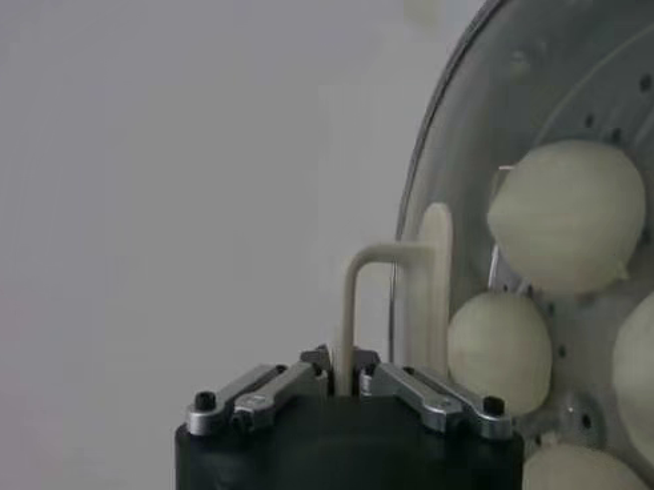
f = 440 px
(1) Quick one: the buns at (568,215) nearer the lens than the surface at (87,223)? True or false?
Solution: True.
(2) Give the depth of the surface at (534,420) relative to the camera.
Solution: 26 cm.
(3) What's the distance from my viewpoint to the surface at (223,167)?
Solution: 52 cm.
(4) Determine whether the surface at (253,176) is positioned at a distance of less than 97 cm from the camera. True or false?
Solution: True.
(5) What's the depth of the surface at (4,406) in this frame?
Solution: 50 cm.
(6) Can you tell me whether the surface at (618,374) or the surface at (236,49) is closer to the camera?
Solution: The surface at (618,374).
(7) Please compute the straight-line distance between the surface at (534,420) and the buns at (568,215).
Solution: 14 cm.
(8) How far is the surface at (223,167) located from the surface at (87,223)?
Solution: 17 cm.
